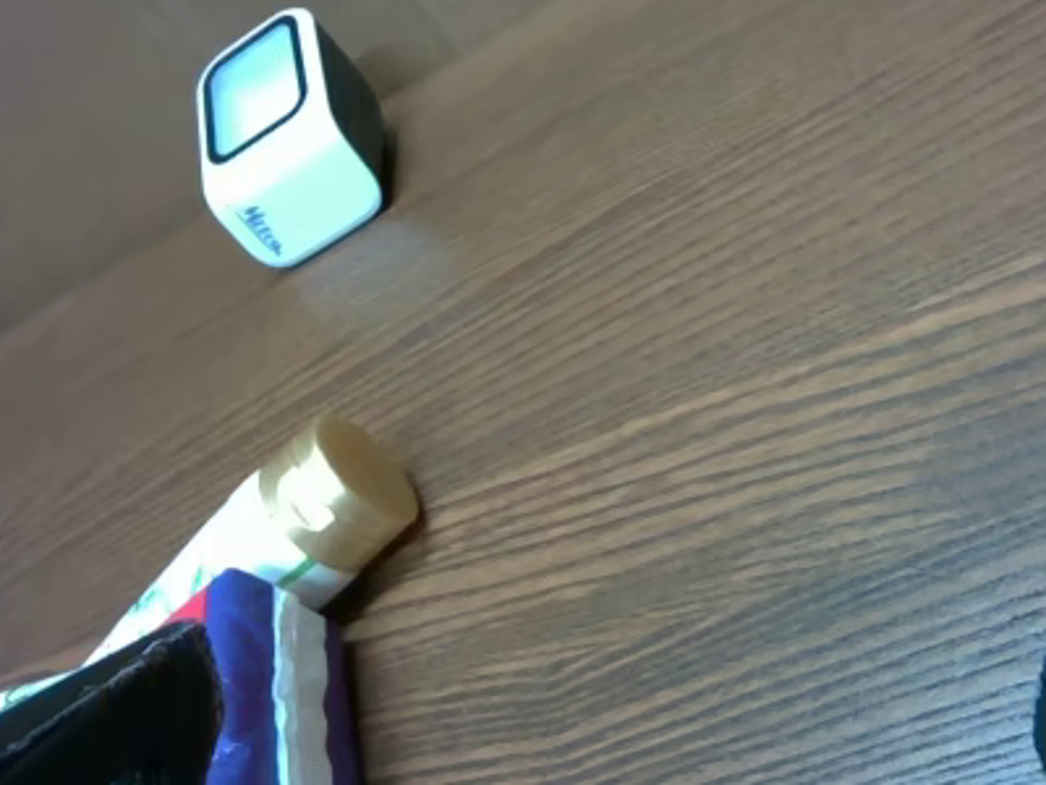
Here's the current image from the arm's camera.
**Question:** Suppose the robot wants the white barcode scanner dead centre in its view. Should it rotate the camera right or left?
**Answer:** left

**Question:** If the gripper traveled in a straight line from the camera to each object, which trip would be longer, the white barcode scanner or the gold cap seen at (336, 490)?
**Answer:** the white barcode scanner

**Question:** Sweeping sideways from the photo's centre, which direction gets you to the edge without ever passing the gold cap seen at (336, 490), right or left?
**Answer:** right

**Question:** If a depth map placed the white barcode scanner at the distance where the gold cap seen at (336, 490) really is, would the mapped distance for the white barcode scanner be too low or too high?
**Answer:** too low

